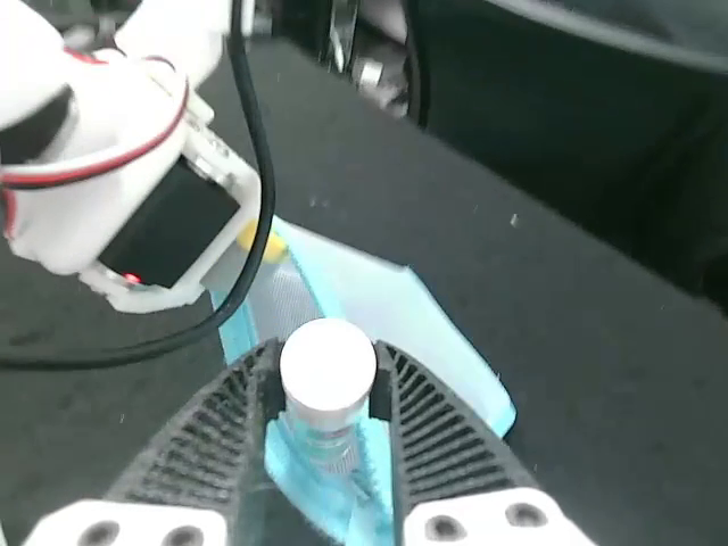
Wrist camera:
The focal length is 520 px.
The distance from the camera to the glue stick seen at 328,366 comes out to 0.12 m.
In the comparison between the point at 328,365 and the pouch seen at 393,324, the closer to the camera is the point at 328,365.
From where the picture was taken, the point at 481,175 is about 0.47 m away.
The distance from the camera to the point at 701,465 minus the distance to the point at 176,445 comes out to 0.23 m.
